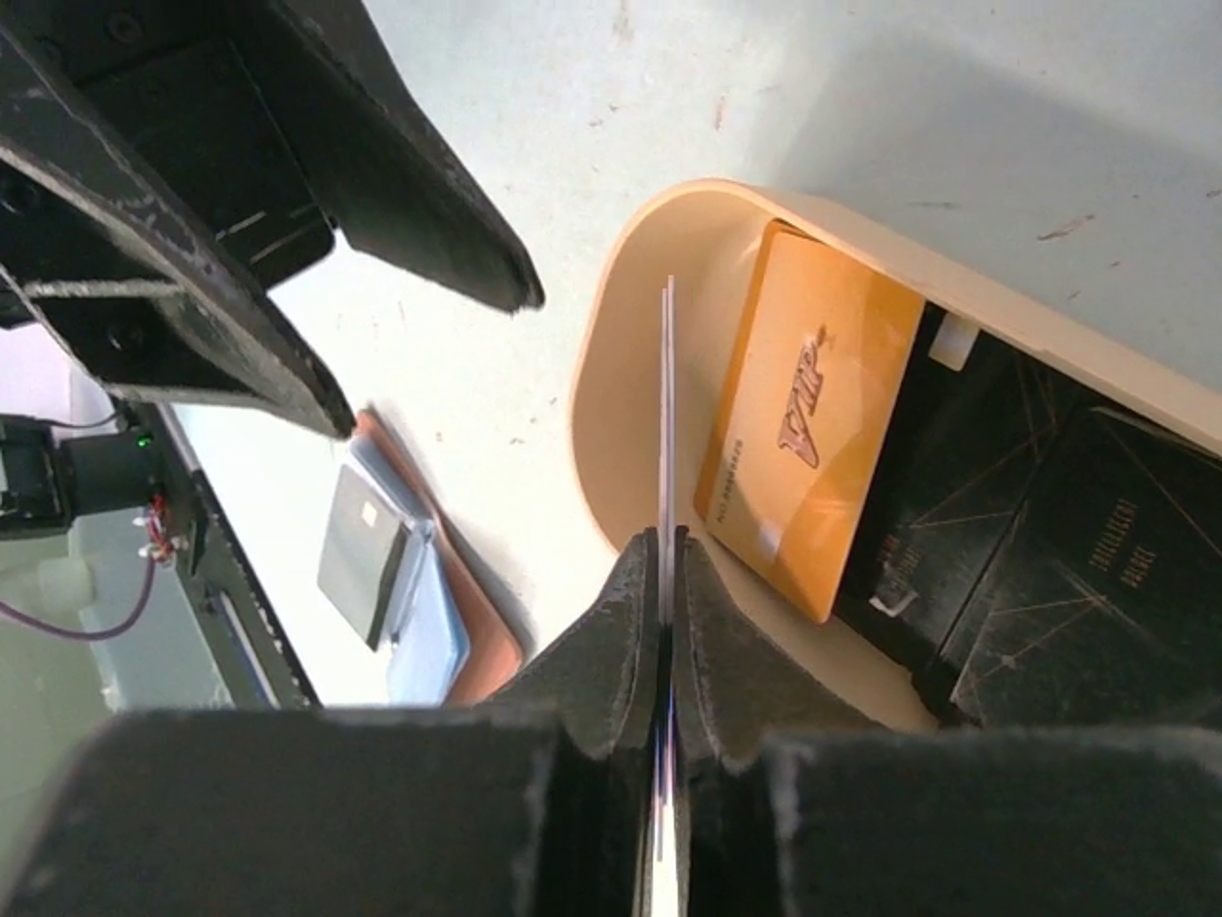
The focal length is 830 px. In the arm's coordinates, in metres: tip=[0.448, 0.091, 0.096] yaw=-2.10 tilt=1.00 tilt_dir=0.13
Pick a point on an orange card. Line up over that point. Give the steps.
Orange card: at (810, 436)
Going straight down, the gripper lands at: (842, 502)
Gap right in the image ≈ -0.013 m
Gap up in the image ≈ 0.014 m
Image right, in the arm's axes = (cos(yaw), sin(yaw)) = (cos(-2.10), sin(-2.10)) = (-0.505, -0.863)
Image up, in the arm's axes = (-sin(yaw), cos(yaw)) = (0.863, -0.505)
Move = gap right × image right + gap up × image up = -0.013 × (-0.505, -0.863) + 0.014 × (0.863, -0.505) = (0.019, 0.004) m
Goal = tip + move = (0.448, 0.091) + (0.019, 0.004) = (0.467, 0.095) m
Distance to move = √(0.019² + 0.004²) = 0.019 m
Lined up before the move (within 0.02 m)? 0.019 < 0.02, so yes
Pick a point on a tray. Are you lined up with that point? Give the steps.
Tray: at (621, 363)
Going straight down, the gripper lands at: (842, 502)
Gap right in the image ≈ -0.067 m
Gap up in the image ≈ 0.030 m
Image right, in the arm's axes = (cos(yaw), sin(yaw)) = (cos(-2.10), sin(-2.10)) = (-0.505, -0.863)
Image up, in the arm's axes = (-sin(yaw), cos(yaw)) = (0.863, -0.505)
Move = gap right × image right + gap up × image up = -0.067 × (-0.505, -0.863) + 0.030 × (0.863, -0.505) = (0.060, 0.043) m
Goal = tip + move = (0.448, 0.091) + (0.060, 0.043) = (0.508, 0.134) m
Distance to move = √(0.060² + 0.043²) = 0.074 m
Lined up (within 0.02 m)? 0.074 ≥ 0.02, so no
